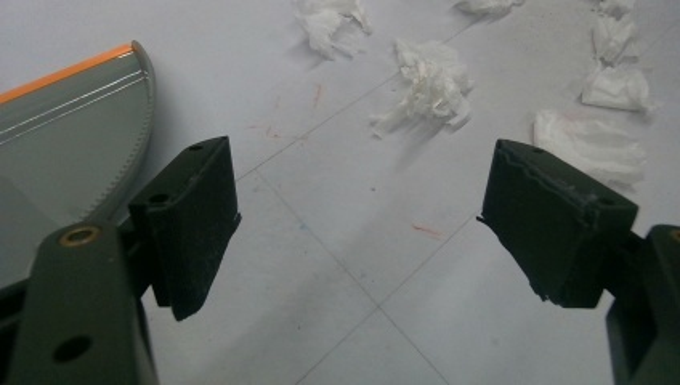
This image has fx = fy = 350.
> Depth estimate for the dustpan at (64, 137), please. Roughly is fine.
~19 centimeters
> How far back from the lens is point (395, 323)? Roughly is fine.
~14 centimeters
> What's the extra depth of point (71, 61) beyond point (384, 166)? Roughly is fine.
~4 centimeters
